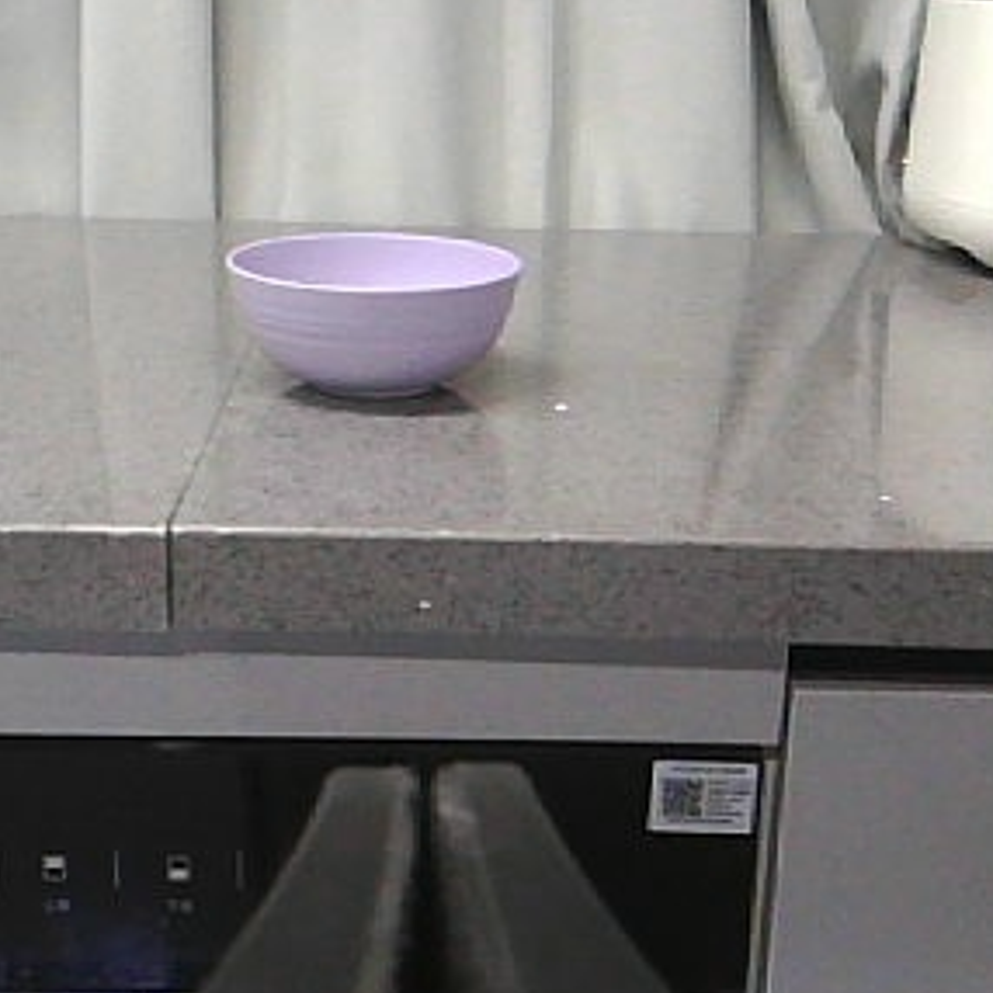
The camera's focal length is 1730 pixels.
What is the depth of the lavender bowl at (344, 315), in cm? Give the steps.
Physical size ≈ 11.4 cm
Opposite edges: (244, 315), (505, 315)
Size in the image = 505 - 244 = 261 px
Depth = focal length · physical size / size in the image = 1730 · 11.4 / 261 = 75.6 cm
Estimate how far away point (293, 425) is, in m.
0.741
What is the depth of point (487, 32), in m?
1.205
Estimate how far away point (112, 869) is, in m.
0.675
